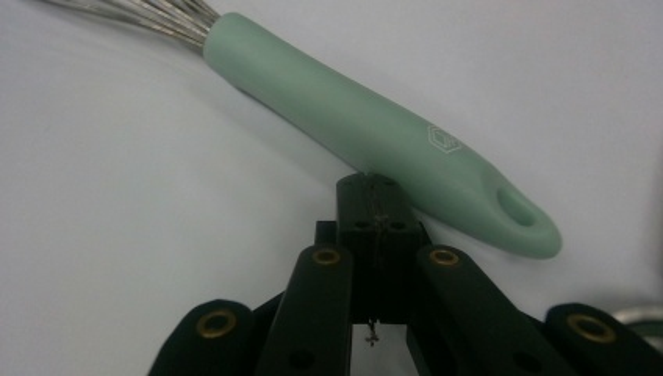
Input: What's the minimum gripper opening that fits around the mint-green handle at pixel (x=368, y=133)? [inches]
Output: 0.8 in
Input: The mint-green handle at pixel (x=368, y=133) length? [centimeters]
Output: 13.3 cm
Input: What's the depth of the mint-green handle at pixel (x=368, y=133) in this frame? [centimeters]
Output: 8.9 cm
